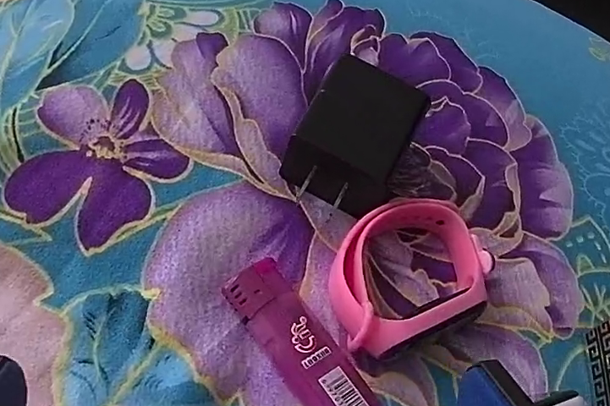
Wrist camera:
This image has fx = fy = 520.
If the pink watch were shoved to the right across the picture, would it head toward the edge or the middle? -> the edge
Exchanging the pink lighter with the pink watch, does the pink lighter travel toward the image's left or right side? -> right
